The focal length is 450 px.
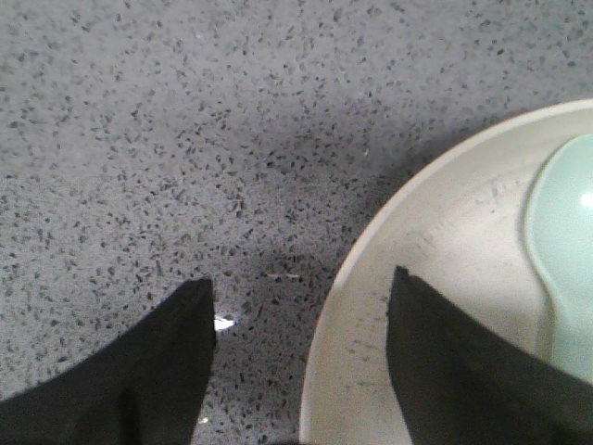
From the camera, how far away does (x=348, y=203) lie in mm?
165

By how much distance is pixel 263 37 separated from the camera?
177 millimetres

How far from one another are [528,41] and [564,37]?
1.3 cm

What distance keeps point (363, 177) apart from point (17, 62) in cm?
14.5

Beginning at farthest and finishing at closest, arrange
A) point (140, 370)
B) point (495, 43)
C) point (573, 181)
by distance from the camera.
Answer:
point (495, 43) → point (573, 181) → point (140, 370)

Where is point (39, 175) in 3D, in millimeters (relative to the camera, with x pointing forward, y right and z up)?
(175, -98, 10)

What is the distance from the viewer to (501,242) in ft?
0.513

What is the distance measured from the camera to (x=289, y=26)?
0.580 feet

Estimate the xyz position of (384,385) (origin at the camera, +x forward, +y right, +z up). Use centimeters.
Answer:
(15.2, 2.9, -6.1)

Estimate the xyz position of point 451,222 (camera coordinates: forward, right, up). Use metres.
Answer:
(0.156, 0.053, -0.007)

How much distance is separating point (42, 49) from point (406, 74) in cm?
14.4

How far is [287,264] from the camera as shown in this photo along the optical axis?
164mm

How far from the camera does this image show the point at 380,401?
0.497 feet

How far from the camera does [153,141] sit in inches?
6.83

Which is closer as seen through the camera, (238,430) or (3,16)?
(238,430)

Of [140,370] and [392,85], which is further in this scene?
[392,85]

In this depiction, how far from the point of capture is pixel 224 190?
0.554ft

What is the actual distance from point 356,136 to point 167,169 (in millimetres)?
72

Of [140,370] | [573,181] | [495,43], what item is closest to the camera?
[140,370]

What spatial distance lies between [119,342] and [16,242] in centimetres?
11.4

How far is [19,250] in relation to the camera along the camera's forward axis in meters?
0.171

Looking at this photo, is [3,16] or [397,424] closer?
[397,424]

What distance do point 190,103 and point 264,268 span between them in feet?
0.227
